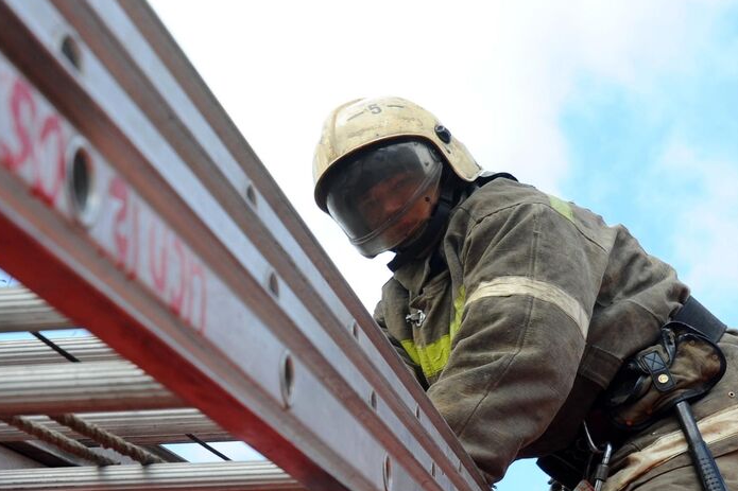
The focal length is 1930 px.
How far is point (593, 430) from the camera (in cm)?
299.6
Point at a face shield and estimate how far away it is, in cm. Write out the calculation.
Position in the image: (383, 194)
Endpoints: (340, 227), (435, 155)
Apparent size = √((435 − 340)² + (227 − 155)²) = 119 px
True size ≈ 19.6 cm
Depth = focal length × true size / apparent size = 1930 × 19.6 / 119 = 317.9 cm
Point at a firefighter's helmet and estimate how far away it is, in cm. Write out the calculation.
Position in the image: (383, 170)
Endpoints: (342, 227), (427, 112)
Apparent size = √((427 − 342)² + (227 − 112)²) = 143 px
True size ≈ 23.5 cm
Depth = focal length × true size / apparent size = 1930 × 23.5 / 143 = 317.2 cm
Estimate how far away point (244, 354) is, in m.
1.674
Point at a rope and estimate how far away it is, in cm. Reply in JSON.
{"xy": [140, 455], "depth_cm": 206.3}
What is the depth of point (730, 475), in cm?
286.7
